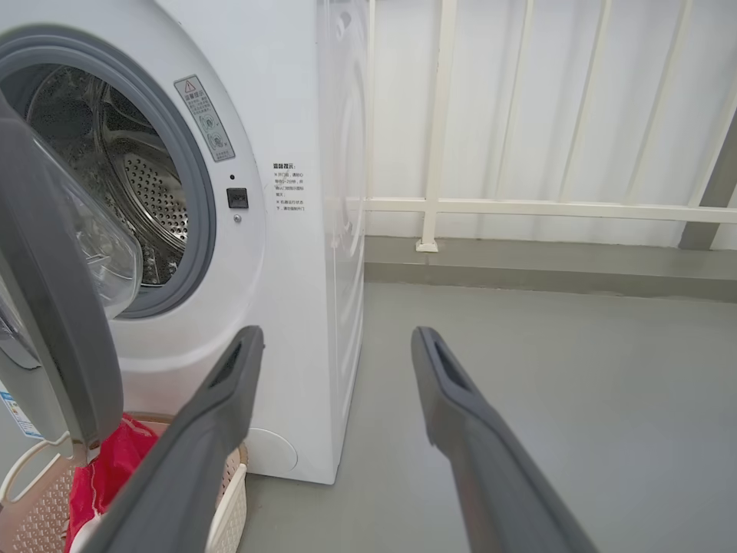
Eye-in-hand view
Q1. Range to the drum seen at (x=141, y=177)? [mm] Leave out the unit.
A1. 768

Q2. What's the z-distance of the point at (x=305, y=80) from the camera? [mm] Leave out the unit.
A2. 336

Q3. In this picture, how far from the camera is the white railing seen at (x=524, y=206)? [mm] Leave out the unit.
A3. 1278

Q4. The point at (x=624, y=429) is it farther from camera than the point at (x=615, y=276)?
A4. No

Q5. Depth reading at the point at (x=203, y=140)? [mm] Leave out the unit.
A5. 378

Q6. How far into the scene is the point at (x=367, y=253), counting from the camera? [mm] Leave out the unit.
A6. 1298

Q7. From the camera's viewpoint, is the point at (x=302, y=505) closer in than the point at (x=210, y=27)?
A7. No

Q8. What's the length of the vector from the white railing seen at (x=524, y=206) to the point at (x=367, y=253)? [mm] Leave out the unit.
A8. 517

